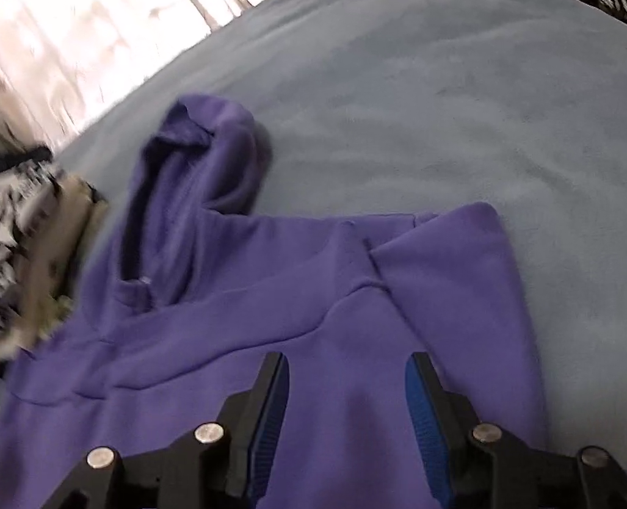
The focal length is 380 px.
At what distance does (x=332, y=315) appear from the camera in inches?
7.63

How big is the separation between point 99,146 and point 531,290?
91.7 centimetres

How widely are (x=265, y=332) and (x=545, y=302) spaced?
0.505 feet

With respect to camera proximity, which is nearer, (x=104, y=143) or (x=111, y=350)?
(x=111, y=350)

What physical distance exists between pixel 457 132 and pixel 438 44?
6.96 inches

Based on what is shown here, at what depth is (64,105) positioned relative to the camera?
1.09m

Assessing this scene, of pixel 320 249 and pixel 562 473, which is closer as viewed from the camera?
pixel 562 473

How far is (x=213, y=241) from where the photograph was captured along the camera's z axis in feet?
0.94

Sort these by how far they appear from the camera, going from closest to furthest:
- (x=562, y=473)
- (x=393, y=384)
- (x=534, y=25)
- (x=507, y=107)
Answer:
(x=562, y=473), (x=393, y=384), (x=507, y=107), (x=534, y=25)

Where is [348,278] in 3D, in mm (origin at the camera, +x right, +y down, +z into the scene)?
(19, 13, 202)

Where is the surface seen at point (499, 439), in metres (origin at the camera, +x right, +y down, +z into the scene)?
(0.040, 0.041, 0.067)

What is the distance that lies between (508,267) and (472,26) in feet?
1.15

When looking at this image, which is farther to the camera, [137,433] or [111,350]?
[111,350]

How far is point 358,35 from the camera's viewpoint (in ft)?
1.49

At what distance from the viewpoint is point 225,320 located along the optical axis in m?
0.23

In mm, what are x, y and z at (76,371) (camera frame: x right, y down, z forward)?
(-219, 104, 279)

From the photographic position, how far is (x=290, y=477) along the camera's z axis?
148 millimetres

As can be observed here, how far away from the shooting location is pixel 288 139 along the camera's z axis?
0.36 metres

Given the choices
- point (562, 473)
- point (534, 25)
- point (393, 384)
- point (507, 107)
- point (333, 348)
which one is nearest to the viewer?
point (562, 473)

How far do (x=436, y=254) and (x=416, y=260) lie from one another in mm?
12

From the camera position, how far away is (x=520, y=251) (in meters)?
0.18

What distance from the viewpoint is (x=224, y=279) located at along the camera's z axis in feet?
0.90

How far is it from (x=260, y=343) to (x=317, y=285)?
0.05 m
